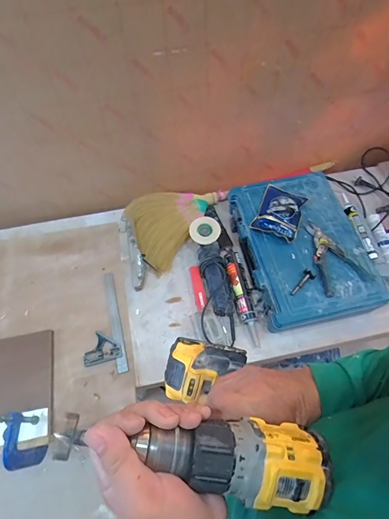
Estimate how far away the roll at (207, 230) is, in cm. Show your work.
Edges: (188, 230), (221, 230)
Physical size: about 10.2 cm
Size in pixels = 221 - 188 = 33 px
Focal length: about 320 px
Distance = focal length * physical size / size in pixels = 320 * 10.2 / 33 = 98.9 cm
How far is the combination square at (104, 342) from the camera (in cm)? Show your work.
Edges: (105, 274), (121, 373)
Physical size: about 29.0 cm
Size in pixels = sqrt((121 - 105)^2 + (373 - 274)^2) = 100 px
Distance = focal length * physical size / size in pixels = 320 * 29.0 / 100 = 92.8 cm
